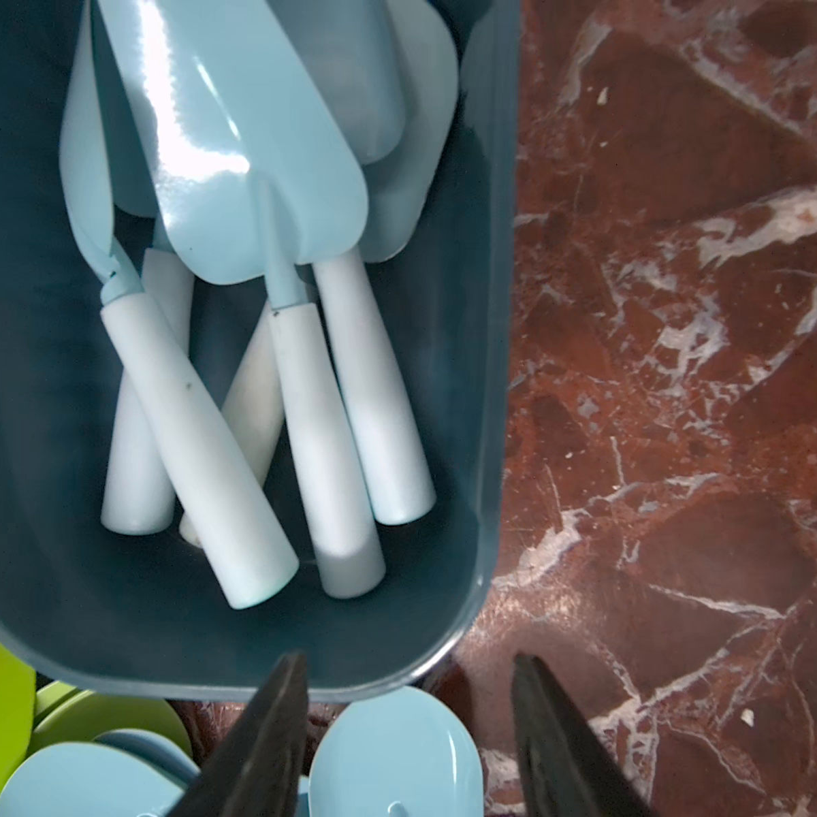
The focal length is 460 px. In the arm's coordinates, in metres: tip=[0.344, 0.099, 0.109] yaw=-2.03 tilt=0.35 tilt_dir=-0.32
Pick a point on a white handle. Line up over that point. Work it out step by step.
White handle: at (401, 489)
Going straight down, the gripper lands at: (423, 517)
Offset right in the picture: about -0.008 m
Offset up in the picture: about 0.015 m
Picture right, in the arm's axes = (cos(yaw), sin(yaw)) = (cos(-2.03), sin(-2.03)) = (-0.443, -0.896)
Picture up, in the arm's axes = (-sin(yaw), cos(yaw)) = (0.896, -0.443)
Move = offset right * picture right + offset up * picture up = -0.008 * (-0.443, -0.896) + 0.015 * (0.896, -0.443) = (0.017, 0.001) m
New position = tip + move = (0.344, 0.099) + (0.017, 0.001) = (0.361, 0.100) m
Distance to move = sqrt(0.017^2 + 0.001^2) = 0.017 m
Lined up already (within 0.02 m)? 0.017 < 0.02, so yes
